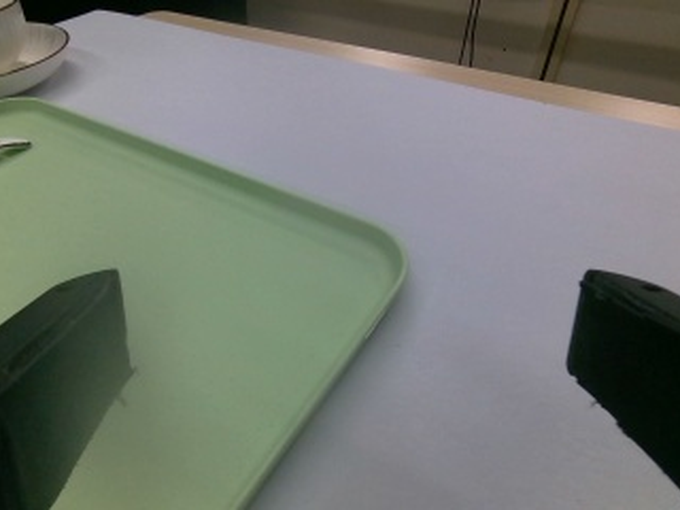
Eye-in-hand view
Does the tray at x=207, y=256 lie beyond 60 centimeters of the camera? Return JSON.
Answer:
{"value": false}
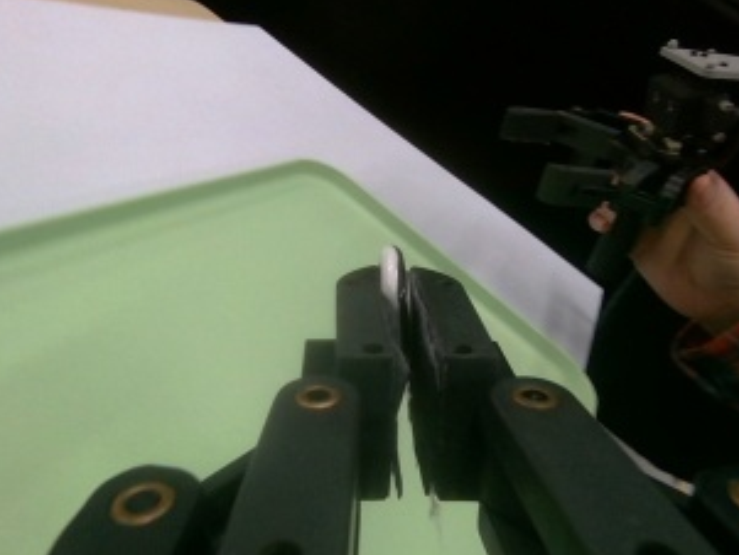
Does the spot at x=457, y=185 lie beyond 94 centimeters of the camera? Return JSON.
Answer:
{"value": false}
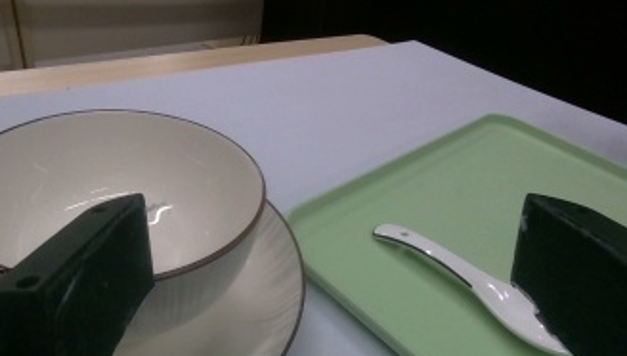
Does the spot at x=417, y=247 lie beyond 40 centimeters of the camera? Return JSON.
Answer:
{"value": false}
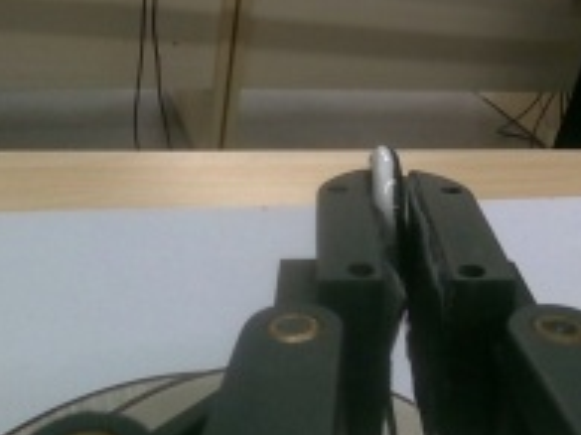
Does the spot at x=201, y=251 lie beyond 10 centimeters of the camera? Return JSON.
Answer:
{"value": true}
